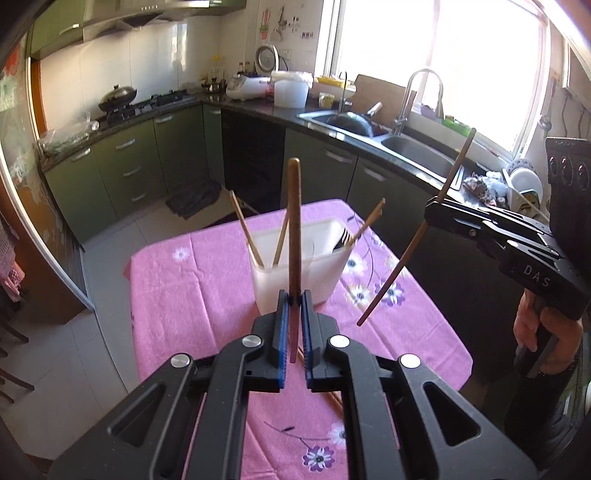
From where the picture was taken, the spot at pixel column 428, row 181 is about 0.661 meters away.
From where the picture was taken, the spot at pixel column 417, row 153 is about 0.976 meters away.
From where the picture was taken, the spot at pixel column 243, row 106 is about 1.147 meters away.
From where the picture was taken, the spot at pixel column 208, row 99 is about 1.335 meters away.
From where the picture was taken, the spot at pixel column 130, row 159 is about 1.203 meters away.
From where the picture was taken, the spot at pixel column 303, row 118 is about 0.989 meters away.
